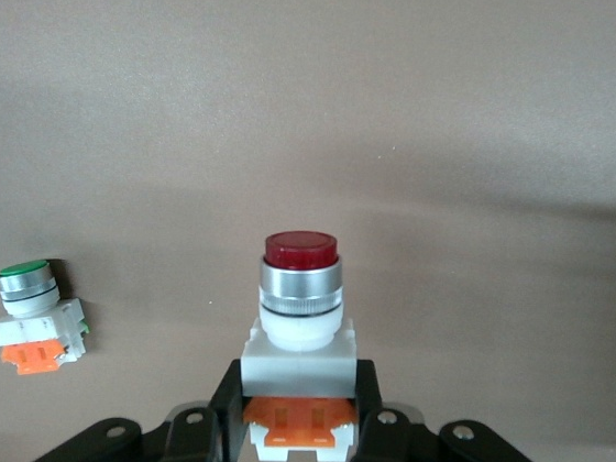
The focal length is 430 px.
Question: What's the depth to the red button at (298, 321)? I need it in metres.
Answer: It's about 0.134 m away.

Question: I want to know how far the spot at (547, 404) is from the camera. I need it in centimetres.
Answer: I'd say 28.3 cm.

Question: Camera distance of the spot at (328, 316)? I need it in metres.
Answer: It's 0.136 m away.

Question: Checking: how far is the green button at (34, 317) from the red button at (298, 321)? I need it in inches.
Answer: Looks like 7.6 in.

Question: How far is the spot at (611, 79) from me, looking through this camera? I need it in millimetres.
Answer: 235 mm, roughly.

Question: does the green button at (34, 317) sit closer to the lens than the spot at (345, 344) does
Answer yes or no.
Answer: no

